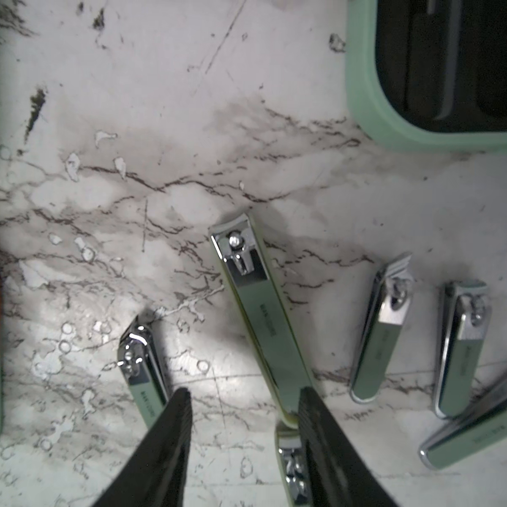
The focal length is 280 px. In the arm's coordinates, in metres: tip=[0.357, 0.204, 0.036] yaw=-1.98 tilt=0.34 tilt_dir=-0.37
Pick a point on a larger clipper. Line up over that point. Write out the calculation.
Larger clipper: at (466, 301)
Going straight down, the gripper lands at: (249, 365)
Error right in the image ~ 0.079 m
Error up in the image ~ 0.031 m
Image right, in the arm's axes = (cos(yaw), sin(yaw)) = (cos(-1.98), sin(-1.98)) = (-0.398, -0.917)
Image up, in the arm's axes = (-sin(yaw), cos(yaw)) = (0.917, -0.398)
Move = error right * image right + error up * image up = 0.079 * (-0.398, -0.917) + 0.031 * (0.917, -0.398) = (-0.003, -0.085) m
New position = tip + move = (0.357, 0.204) + (-0.003, -0.085) = (0.354, 0.119) m
Distance to move = sqrt((-0.003)**2 + (-0.085)**2) = 0.085 m
Lined up before moving (within 0.02 m)? 0.085 >= 0.02, so no
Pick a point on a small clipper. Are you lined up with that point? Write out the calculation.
Small clipper: at (393, 286)
Going straight down, the gripper lands at: (249, 365)
Error right in the image ~ 0.053 m
Error up in the image ~ 0.036 m
Image right, in the arm's axes = (cos(yaw), sin(yaw)) = (cos(-1.98), sin(-1.98)) = (-0.398, -0.917)
Image up, in the arm's axes = (-sin(yaw), cos(yaw)) = (0.917, -0.398)
Move = error right * image right + error up * image up = 0.053 * (-0.398, -0.917) + 0.036 * (0.917, -0.398) = (0.012, -0.063) m
New position = tip + move = (0.357, 0.204) + (0.012, -0.063) = (0.369, 0.141) m
Distance to move = sqrt(0.012**2 + (-0.063)**2) = 0.064 m
Lined up (within 0.02 m)? 0.064 >= 0.02, so no
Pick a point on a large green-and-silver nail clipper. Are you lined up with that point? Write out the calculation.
Large green-and-silver nail clipper: at (235, 238)
Going straight down, the gripper lands at: (249, 365)
Error right in the image ~ -0.006 m
Error up in the image ~ 0.051 m
Image right, in the arm's axes = (cos(yaw), sin(yaw)) = (cos(-1.98), sin(-1.98)) = (-0.398, -0.917)
Image up, in the arm's axes = (-sin(yaw), cos(yaw)) = (0.917, -0.398)
Move = error right * image right + error up * image up = -0.006 * (-0.398, -0.917) + 0.051 * (0.917, -0.398) = (0.049, -0.015) m
New position = tip + move = (0.357, 0.204) + (0.049, -0.015) = (0.406, 0.189) m
Distance to move = sqrt(0.049**2 + (-0.015)**2) = 0.051 m
Lined up (within 0.02 m)? 0.051 >= 0.02, so no
